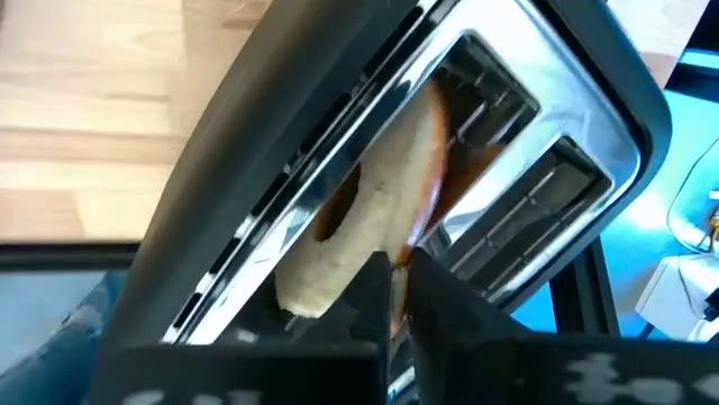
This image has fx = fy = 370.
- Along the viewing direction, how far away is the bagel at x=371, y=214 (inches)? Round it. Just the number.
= 5
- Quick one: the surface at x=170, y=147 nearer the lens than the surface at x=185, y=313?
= No
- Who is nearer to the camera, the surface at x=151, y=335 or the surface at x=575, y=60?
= surface at x=575, y=60
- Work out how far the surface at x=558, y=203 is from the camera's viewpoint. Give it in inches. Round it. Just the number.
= 5
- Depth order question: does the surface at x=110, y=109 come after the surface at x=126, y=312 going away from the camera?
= Yes
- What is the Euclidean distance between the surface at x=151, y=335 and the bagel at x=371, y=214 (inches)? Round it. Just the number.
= 4
